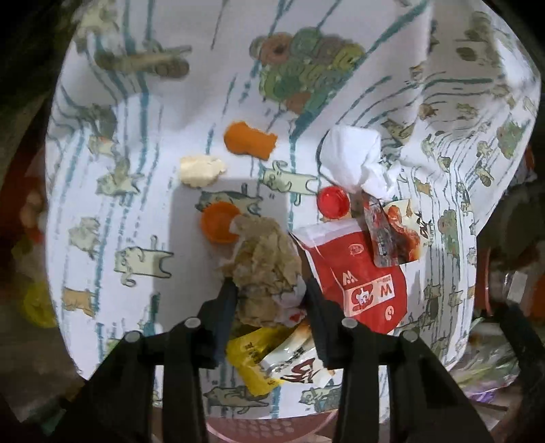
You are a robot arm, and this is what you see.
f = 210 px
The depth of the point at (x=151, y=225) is 0.146 m.
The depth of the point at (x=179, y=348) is 0.061 m.
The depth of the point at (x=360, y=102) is 0.133 m.
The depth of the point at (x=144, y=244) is 0.141 m.
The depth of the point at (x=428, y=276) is 0.195 m.
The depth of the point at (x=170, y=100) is 0.115 m.
